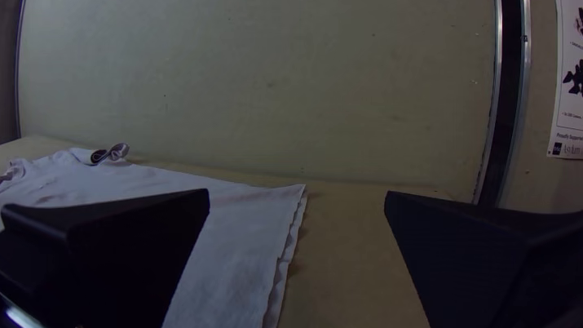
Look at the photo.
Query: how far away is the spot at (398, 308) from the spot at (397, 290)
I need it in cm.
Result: 3cm
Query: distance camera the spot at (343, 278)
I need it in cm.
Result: 29cm
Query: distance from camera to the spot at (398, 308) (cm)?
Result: 24cm
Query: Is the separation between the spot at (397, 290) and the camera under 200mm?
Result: no
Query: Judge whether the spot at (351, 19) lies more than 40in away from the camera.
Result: no
